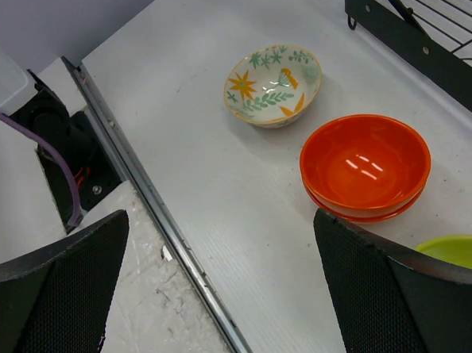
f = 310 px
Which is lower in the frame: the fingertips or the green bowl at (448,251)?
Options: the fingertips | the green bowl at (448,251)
the green bowl at (448,251)
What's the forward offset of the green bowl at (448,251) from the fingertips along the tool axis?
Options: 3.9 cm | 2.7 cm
2.7 cm
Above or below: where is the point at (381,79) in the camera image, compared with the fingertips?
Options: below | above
above
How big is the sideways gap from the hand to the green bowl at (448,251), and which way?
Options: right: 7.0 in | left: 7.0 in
right: 7.0 in
